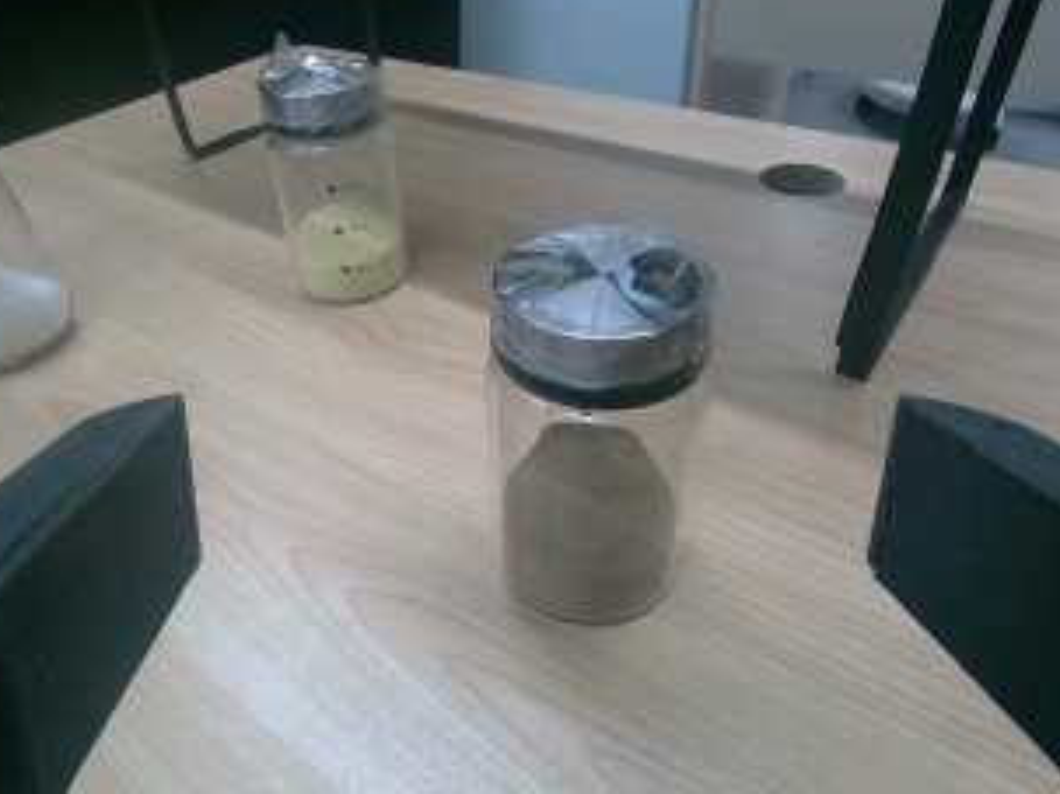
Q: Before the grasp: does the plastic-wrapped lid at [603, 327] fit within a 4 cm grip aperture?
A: No.
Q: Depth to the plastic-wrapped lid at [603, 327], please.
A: 0.191 m or so.
